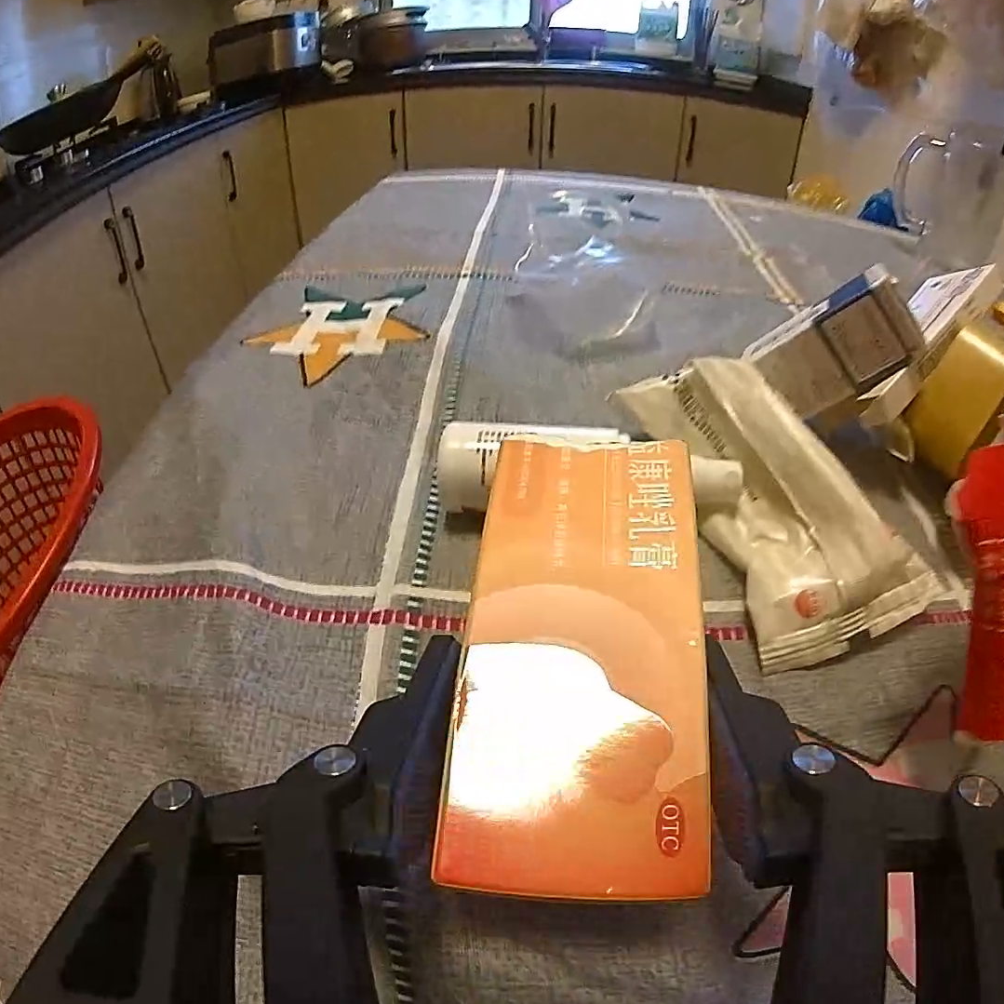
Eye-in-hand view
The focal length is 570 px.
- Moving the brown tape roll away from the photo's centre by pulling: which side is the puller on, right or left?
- Right.
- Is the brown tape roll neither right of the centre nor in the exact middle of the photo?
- No.
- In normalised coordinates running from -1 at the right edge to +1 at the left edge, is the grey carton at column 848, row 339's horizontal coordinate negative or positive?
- Negative.
